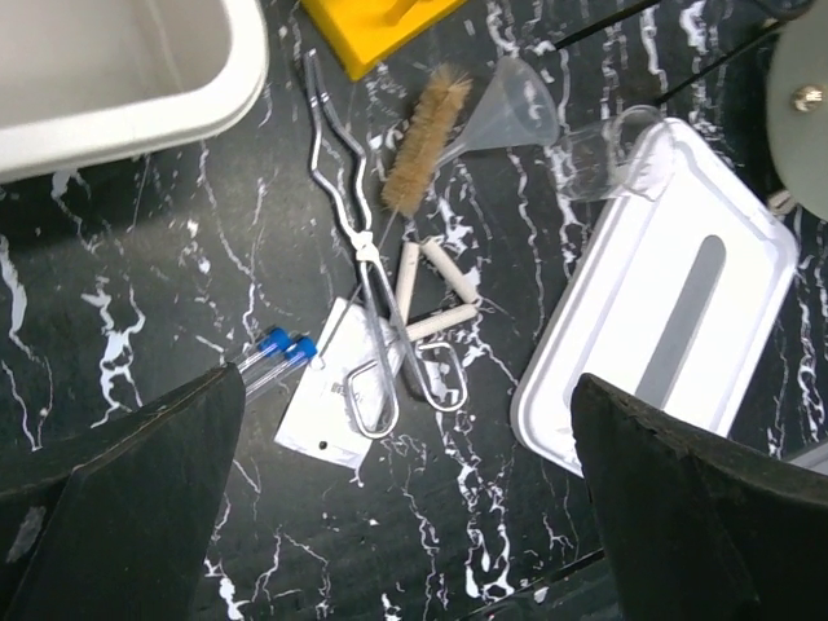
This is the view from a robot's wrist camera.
1. Estimate how far the white lid at (664, 312) sits to the left or right of the gripper tips. (in millimeters) No need to be exact. Leave out the unit. Positive means right.
207
2. Which way, and how far, should the hand shift sideways to be centered on the white bin at (54, 78) in millimeters? No need to be exact. Leave out the unit. Use signs: + is right.
-178
3. If we only count the gripper's forward direction, how far is the white bin at (54, 78) from the fingertips in millimeters? No need to be exact. Leave out the unit.
189
